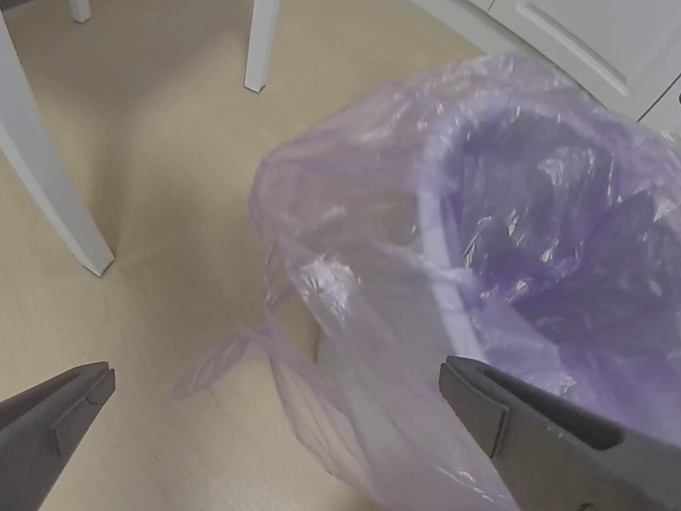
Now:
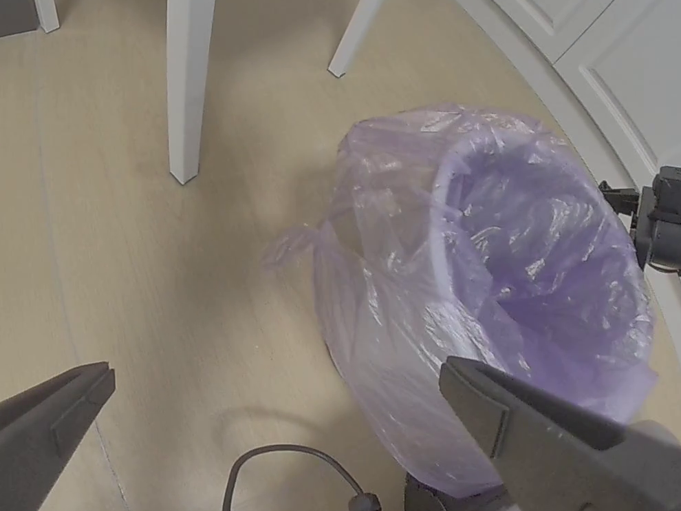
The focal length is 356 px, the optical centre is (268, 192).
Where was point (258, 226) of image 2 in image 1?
[202, 301]
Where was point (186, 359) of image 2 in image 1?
[158, 488]
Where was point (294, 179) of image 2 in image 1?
[232, 229]
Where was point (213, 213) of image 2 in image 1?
[144, 302]
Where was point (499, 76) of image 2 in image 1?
[435, 41]
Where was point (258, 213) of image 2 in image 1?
[198, 286]
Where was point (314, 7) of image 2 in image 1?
[215, 22]
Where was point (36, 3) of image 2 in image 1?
out of view
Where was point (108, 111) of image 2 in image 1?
[1, 208]
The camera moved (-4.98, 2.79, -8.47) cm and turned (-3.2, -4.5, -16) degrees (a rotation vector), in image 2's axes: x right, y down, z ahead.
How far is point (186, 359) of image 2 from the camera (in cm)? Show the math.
Same point in image 1: (158, 488)
Lens distortion: too large to triangulate
Estimated depth ~ 33.8 cm
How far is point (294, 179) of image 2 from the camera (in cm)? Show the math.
Same point in image 1: (232, 229)
Lens distortion: small
With the camera's turn undone = (232, 229) rotated by (3.2, 4.5, 16) degrees = (254, 202)
Shift in x = 254 - 294 = -40 px
Pixels from centre = 254 - 268 = -14 px
Depth = (focal length * move right - pixels from centre * move ahead) / shift = (356 * (-4.98) - (-14) * (-8.47)) / (-40) = (-1772.88 - 118.58) / (-40) = -1891.46 / (-40) = 47.3 cm
